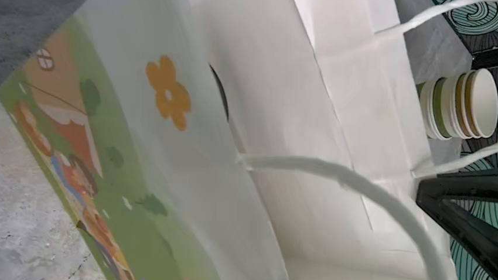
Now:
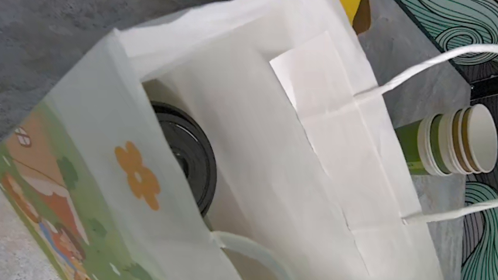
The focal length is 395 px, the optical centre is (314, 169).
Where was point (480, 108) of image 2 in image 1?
[484, 72]
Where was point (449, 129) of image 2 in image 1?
[452, 92]
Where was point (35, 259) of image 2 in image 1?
[39, 189]
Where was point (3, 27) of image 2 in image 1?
out of view
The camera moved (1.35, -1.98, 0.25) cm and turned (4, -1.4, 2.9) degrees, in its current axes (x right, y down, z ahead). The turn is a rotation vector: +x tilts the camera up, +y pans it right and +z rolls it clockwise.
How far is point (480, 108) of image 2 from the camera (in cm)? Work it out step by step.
Match in image 1: (484, 72)
Lens distortion: small, but non-square pixels can throw off triangulation
Depth by eye: about 53.1 cm
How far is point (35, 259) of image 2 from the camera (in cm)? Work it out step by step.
Match in image 1: (39, 189)
Lens distortion: small, but non-square pixels can throw off triangulation
Depth by eye: about 31.3 cm
